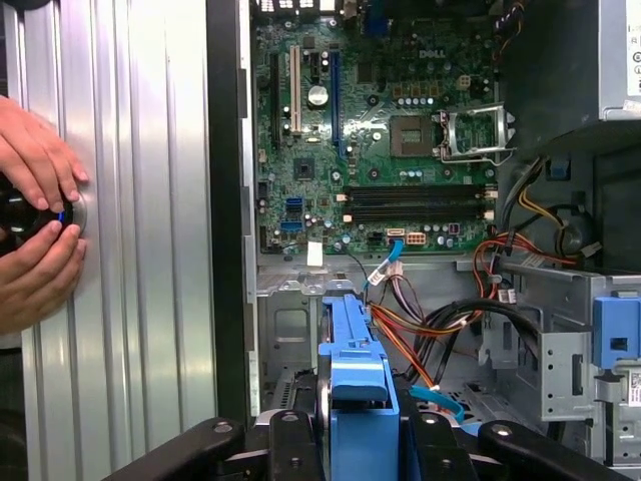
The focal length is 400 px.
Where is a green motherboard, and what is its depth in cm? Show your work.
Position in the image: (362, 137)
Endpoints: (375, 36), (375, 252)
Size in pixels = 252 - 36 = 216 px
True size ≈ 22.1 cm
Depth = focal length · true size / size in pixels = 400 · 22.1 / 216 = 40.9 cm
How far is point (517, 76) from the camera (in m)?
0.371
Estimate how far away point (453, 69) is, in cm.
40.1
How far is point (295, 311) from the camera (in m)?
0.427
